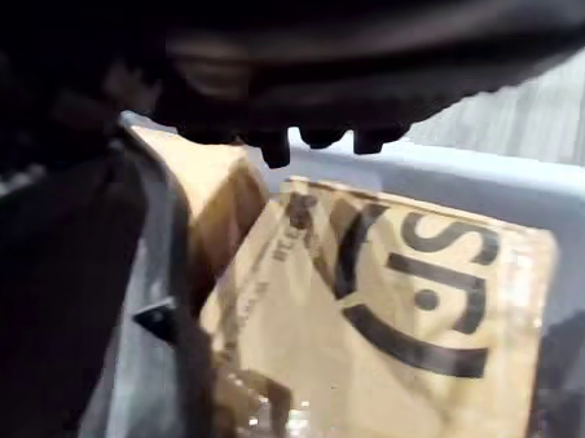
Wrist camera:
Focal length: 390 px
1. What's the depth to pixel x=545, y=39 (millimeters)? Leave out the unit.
57
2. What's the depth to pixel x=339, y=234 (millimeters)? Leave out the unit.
179
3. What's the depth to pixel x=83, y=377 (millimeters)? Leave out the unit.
70
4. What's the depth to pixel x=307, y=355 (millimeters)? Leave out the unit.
153
